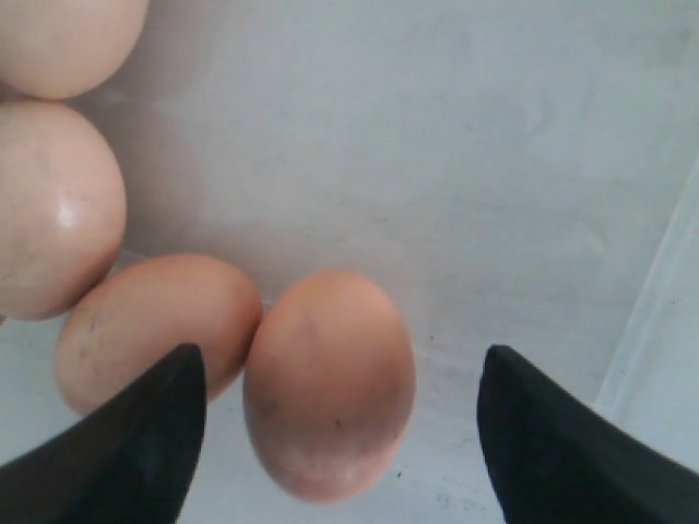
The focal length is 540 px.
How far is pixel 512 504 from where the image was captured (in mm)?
100

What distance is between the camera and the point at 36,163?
0.126 meters

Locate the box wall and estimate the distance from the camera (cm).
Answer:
(655, 329), 14.6 cm

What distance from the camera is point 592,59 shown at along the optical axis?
0.135 metres

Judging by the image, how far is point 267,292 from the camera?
16.7cm

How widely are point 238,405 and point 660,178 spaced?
14.1cm

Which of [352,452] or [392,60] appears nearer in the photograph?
[352,452]

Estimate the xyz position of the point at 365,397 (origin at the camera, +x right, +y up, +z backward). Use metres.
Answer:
(0.004, -0.035, -0.118)

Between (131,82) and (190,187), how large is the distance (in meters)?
0.035

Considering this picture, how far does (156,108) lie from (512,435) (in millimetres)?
130

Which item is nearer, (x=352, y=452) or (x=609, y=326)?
(x=352, y=452)

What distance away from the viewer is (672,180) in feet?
0.450

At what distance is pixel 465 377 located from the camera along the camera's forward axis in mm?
160

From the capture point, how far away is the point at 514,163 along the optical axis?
0.144m

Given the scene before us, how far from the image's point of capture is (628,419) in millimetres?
153

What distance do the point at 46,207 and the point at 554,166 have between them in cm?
12.6

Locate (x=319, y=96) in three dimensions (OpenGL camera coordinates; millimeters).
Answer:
(-8, 40, -150)

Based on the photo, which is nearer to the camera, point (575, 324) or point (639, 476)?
point (639, 476)
